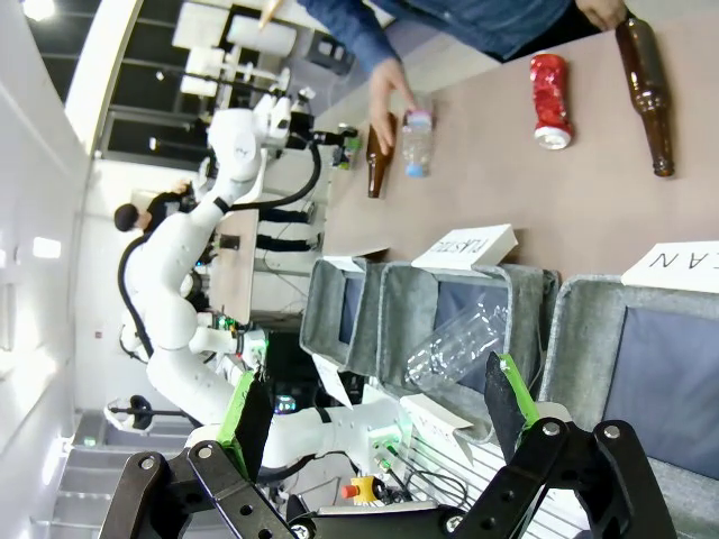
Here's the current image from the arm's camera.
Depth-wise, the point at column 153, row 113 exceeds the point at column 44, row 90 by 7.2 ft.
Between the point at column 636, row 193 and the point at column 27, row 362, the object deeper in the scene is the point at column 27, row 362.
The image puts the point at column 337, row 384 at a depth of 2.6 ft.
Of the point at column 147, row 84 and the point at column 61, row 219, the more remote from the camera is the point at column 147, row 84.
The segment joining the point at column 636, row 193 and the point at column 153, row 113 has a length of 18.2 ft.
